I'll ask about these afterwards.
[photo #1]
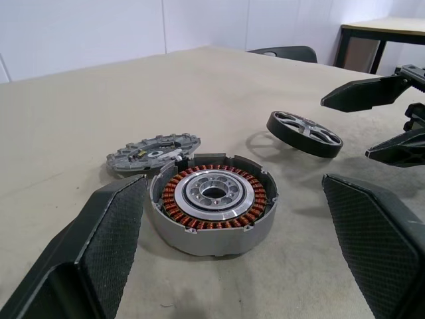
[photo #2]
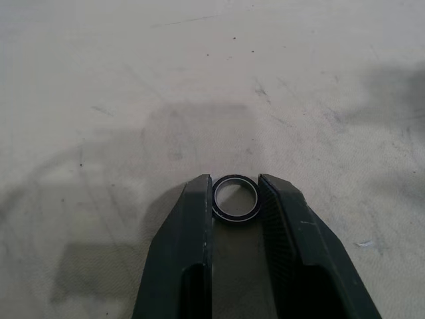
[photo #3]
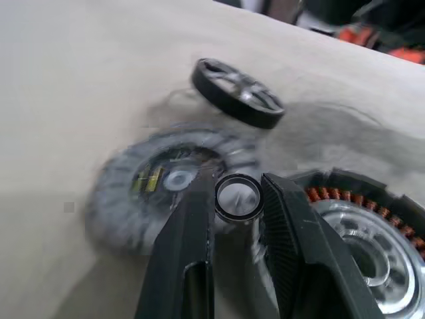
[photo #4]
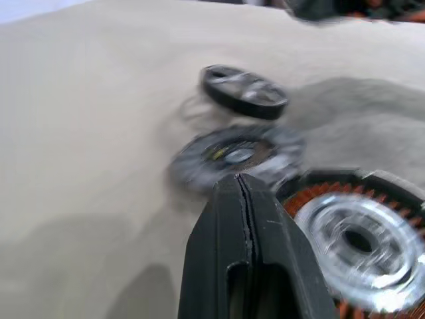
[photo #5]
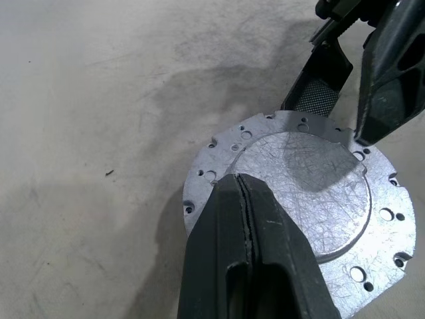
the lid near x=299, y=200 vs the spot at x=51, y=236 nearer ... The lid near x=299, y=200
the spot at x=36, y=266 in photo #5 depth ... 13 centimetres
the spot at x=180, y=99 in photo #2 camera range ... 13 centimetres
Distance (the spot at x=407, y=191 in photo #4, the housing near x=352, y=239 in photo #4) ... 4 centimetres
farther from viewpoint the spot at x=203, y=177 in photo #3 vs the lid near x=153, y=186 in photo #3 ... The lid near x=153, y=186 in photo #3
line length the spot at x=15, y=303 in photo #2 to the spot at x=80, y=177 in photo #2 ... 5 centimetres
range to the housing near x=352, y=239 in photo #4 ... 13 centimetres
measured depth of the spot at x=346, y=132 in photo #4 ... 23 centimetres
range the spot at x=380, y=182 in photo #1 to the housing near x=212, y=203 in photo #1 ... 17 centimetres
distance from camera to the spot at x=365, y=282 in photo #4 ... 11 centimetres
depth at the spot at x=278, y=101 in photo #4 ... 21 centimetres
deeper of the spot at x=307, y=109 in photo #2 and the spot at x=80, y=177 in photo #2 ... The spot at x=307, y=109 in photo #2
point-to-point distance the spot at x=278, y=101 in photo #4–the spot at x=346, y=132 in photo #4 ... 7 centimetres
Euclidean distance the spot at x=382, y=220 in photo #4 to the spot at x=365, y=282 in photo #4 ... 4 centimetres
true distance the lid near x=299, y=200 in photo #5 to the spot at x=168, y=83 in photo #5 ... 13 centimetres
